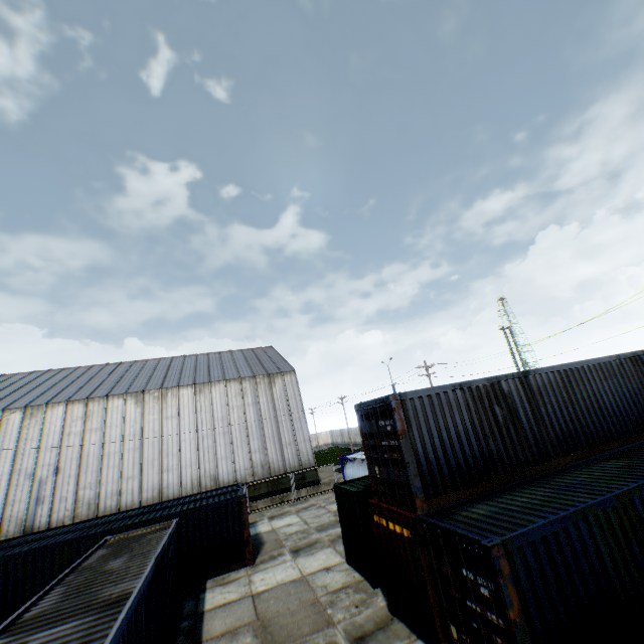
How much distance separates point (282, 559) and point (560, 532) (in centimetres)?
1284

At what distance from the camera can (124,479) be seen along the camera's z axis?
1011 inches

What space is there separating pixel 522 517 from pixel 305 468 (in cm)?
2470

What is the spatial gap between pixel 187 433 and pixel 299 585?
1981 cm

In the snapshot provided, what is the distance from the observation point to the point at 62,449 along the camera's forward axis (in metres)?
25.8

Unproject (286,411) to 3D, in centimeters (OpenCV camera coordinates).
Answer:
(-353, 880, 3183)

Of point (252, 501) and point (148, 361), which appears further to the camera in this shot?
point (148, 361)

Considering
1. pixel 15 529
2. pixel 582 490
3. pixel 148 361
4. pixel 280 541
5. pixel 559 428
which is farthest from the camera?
pixel 148 361

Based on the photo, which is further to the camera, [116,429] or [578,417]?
[116,429]

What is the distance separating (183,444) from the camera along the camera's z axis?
28062mm

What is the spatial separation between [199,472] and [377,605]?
21413mm

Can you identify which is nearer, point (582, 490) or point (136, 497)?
point (582, 490)

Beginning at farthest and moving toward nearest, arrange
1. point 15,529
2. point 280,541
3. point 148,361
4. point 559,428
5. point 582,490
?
1. point 148,361
2. point 15,529
3. point 280,541
4. point 559,428
5. point 582,490

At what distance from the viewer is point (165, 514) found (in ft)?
48.5

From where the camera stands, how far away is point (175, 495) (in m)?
25.9

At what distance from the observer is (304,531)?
59.9 feet

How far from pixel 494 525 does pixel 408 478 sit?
217 centimetres

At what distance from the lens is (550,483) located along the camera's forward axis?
8766 millimetres

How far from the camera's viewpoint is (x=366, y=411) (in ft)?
34.3

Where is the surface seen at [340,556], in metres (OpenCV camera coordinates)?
(0.81, 10.20, 13.98)

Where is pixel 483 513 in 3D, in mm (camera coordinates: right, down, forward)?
(3791, 4500, 7559)

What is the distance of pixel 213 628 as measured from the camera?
10.5 m

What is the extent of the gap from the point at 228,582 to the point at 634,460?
15434 mm
